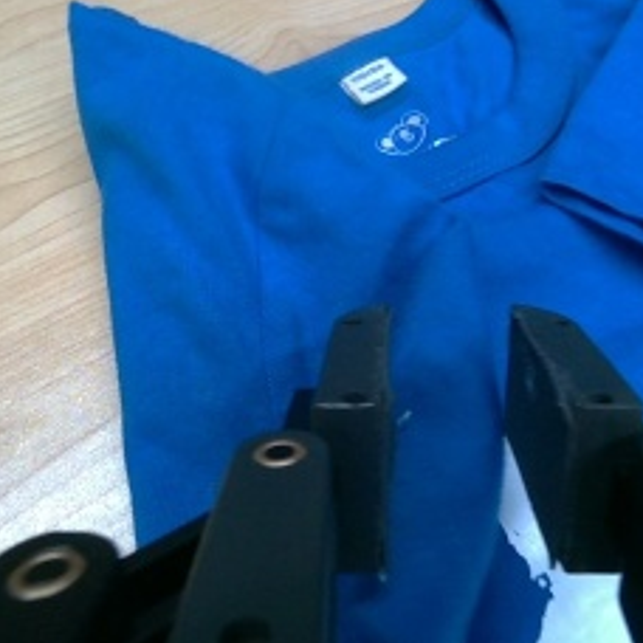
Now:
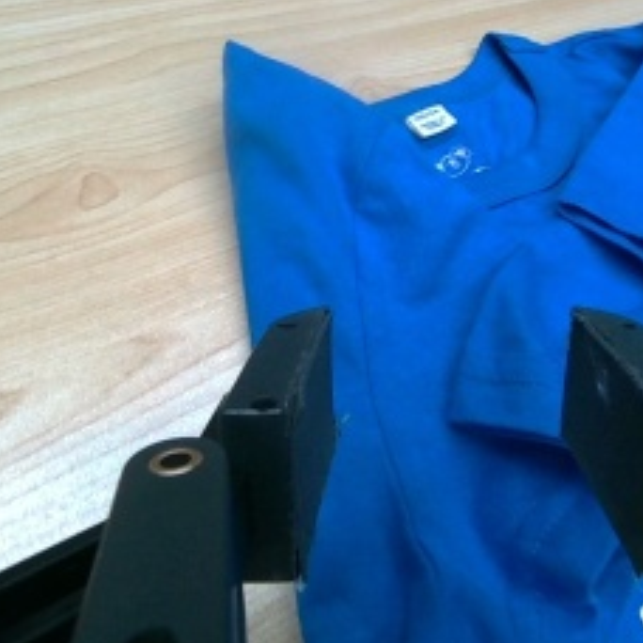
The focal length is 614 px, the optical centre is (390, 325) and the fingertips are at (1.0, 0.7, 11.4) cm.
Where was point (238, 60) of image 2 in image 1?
[87, 30]
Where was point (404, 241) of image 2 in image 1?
[326, 251]
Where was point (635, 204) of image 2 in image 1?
out of view
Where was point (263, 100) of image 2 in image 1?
[127, 81]
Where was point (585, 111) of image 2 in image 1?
[579, 46]
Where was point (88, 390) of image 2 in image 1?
out of view
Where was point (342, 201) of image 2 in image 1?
[237, 205]
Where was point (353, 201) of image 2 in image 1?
[252, 203]
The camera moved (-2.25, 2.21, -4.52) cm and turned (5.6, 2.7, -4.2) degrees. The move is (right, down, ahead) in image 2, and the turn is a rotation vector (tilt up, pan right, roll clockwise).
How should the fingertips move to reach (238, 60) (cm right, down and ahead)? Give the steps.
Same point in image 1: (87, 30)
Lens distortion: small
Without the rotation = (87, 30) rotated by (-5.6, -2.7, 4.2) degrees = (84, 73)
Disparity in x = 84 - 238 = -154 px
Pixels from centre = 84 - 390 = -306 px
Depth = (focal length * move right - pixels from centre * move ahead) / disparity = (614 * (-2.25) - (-306) * (-4.52)) / (-154) = (-1381.5 - 1383.12) / (-154) = -2764.62 / (-154) = 18.0 cm
Right of the camera = (x - centre x) * depth / focal length = (238 - 390) * 18.0 / 614 = -4.5 cm
Down from the camera = (y - centre y) * depth / focal length = (60 - 325) * 18.0 / 614 = -7.8 cm
Offset = (right, down, depth) - fingertips = (-4.5, -7.8, 18.0) - (1.0, 0.7, 11.4) = (-5.5, -8.5, 6.6) cm
If I closed now, would that point be between the fingertips? no
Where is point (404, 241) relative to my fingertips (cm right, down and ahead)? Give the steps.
Same point in image 1: (326, 251)
Lens distortion: small
Without the rotation = (326, 251) rotated by (-5.6, -2.7, 4.2) degrees = (301, 306)
Disparity in x = 301 - 404 = -103 px
Pixels from centre = 301 - 390 = -89 px
Depth = (focal length * move right - pixels from centre * move ahead) / disparity = (614 * (-2.25) - (-89) * (-4.52)) / (-103) = (-1381.5 - 402.28) / (-103) = -1783.78 / (-103) = 17.3 cm
Right of the camera = (x - centre x) * depth / focal length = (404 - 390) * 17.3 / 614 = 0.4 cm
Down from the camera = (y - centre y) * depth / focal length = (241 - 325) * 17.3 / 614 = -2.4 cm
Offset = (right, down, depth) - fingertips = (0.4, -2.4, 17.3) - (1.0, 0.7, 11.4) = (-0.6, -3.1, 5.9) cm
If I closed now, would that point be between the fingertips? no
